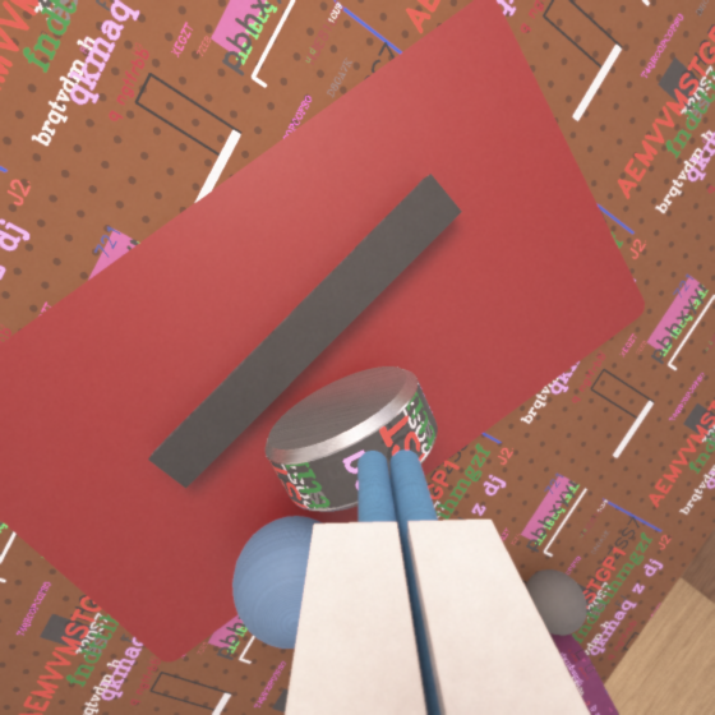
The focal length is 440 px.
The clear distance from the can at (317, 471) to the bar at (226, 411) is 1.0 centimeters.
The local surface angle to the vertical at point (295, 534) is 11 degrees.
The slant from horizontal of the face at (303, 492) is 47 degrees.
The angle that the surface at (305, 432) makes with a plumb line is 0 degrees.
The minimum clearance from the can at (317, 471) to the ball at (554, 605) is 15.9 centimeters.
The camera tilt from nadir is 15 degrees.
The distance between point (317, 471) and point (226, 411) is 8.2 centimeters.
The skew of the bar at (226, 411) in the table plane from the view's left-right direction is 44 degrees.
